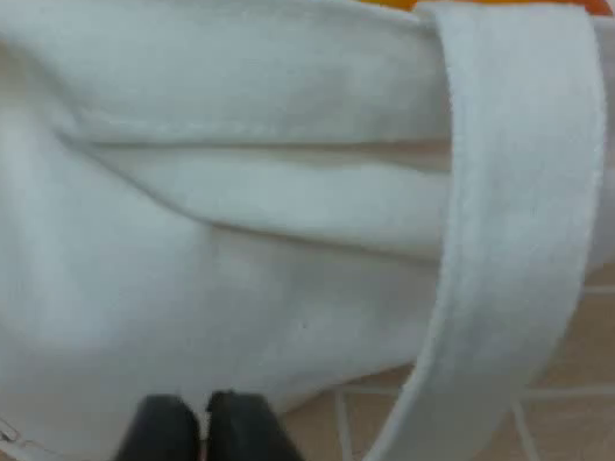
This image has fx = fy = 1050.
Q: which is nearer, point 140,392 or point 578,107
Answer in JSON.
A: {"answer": "point 578,107"}
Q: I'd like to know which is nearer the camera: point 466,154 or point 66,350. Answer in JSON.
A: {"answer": "point 466,154"}
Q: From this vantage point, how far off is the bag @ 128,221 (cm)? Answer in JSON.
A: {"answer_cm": 19}
